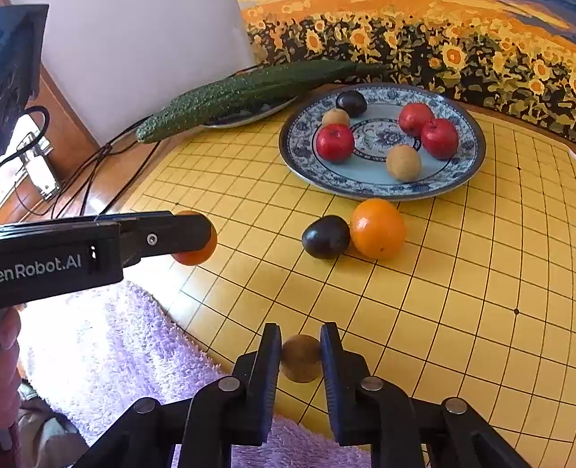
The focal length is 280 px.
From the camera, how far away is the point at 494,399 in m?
0.093

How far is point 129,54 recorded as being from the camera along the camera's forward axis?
0.342m

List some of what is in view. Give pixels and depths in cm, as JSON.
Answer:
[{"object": "dark plum", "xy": [326, 237], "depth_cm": 15.5}, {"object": "blue patterned plate", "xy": [468, 168], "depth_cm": 16.5}, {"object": "yellow grid board", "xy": [458, 299], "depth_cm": 13.2}, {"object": "small brown fruit", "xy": [300, 357], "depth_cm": 11.7}]

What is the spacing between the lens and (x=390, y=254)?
14.8 centimetres

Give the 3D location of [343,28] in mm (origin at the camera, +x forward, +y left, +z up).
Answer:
(260, -61, 249)

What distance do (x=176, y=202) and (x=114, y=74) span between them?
0.343 m

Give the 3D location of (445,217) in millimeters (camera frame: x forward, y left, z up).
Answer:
(165, -105, 13)

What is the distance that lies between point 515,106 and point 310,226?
281mm

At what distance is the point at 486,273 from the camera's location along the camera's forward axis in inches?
5.29

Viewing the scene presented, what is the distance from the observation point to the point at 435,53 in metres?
0.226

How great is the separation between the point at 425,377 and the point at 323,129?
0.182 meters

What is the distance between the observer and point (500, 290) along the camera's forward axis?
0.125 metres

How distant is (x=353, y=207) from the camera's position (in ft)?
0.622

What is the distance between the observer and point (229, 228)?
210mm

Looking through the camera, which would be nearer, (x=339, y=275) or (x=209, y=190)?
(x=339, y=275)

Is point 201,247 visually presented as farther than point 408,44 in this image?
No

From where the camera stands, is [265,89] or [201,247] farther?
[265,89]

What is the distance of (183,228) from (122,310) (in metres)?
0.111
